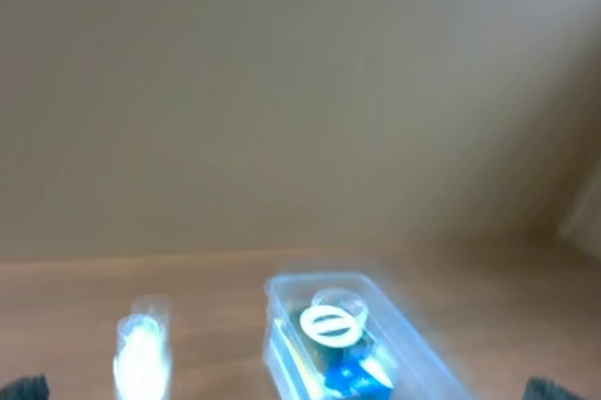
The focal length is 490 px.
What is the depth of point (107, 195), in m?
0.620
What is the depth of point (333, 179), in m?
0.737
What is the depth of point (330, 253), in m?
0.782
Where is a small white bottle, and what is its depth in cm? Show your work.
Pixel: (144, 360)
Endpoints: (116, 386), (168, 386)
Size in pixels = 168 − 116 = 52 px
True size ≈ 3.9 cm
Distance = focal length × true size / size in pixels = 490 × 3.9 / 52 = 36.8 cm
